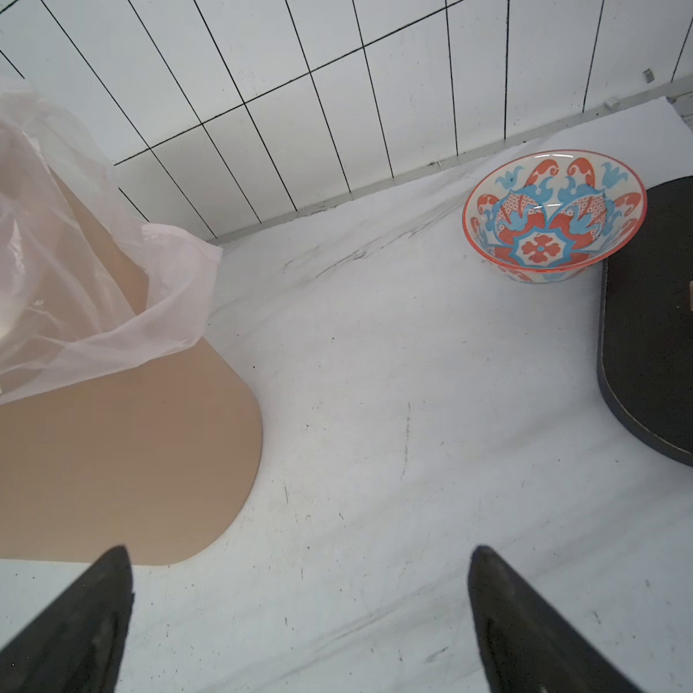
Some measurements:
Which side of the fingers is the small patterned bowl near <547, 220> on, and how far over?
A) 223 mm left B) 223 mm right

B

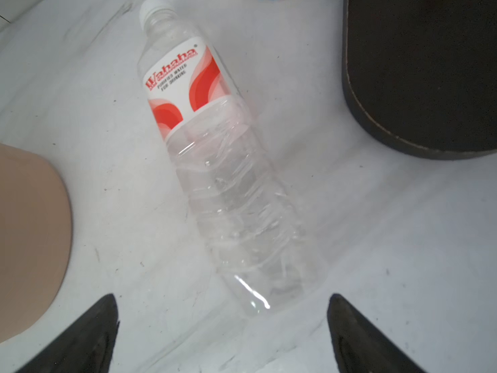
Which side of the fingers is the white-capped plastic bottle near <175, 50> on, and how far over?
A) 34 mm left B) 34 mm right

A

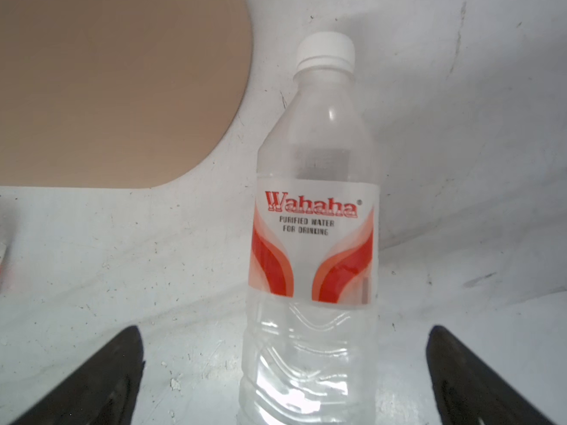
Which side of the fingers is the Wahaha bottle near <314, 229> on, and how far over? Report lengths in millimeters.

11 mm right

